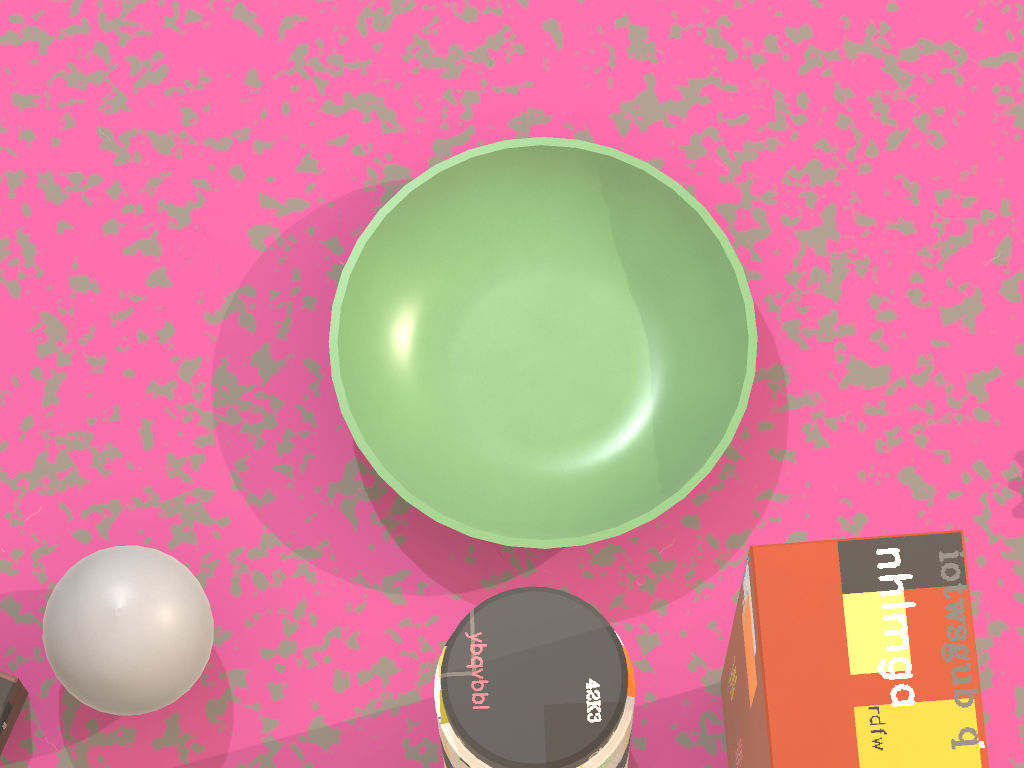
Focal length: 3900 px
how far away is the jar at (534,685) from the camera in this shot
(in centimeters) 117
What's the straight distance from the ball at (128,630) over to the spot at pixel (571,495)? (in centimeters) 16
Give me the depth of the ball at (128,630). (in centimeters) 127
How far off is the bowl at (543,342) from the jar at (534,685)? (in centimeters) 21
